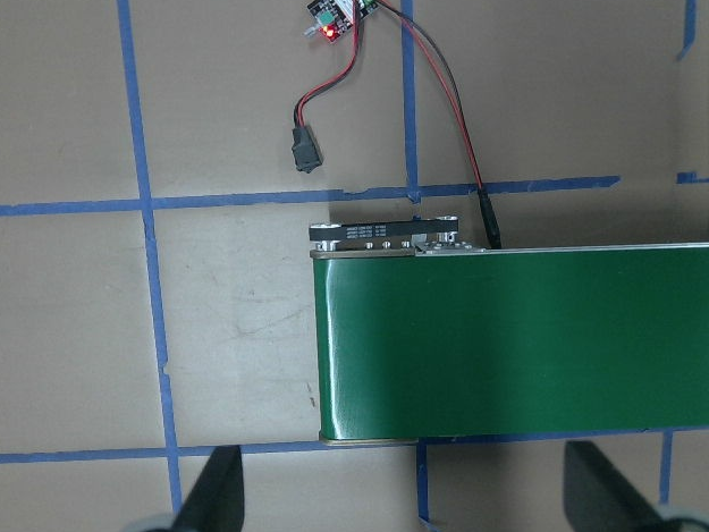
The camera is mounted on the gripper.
From where the picture was taken, the point at (x=545, y=439) is about 50.8 cm away.
The point at (x=690, y=236) sits 47.9 cm from the camera.
The point at (x=178, y=115) appears at a camera distance of 46.0 cm.
The straight-line distance between the point at (x=178, y=115) and the point at (x=276, y=337) is 21.7 cm.
From where the picture was taken, the point at (x=653, y=111) is about 46.2 cm away.
Measured from the camera, the point at (x=276, y=337) is 49.3 cm away.
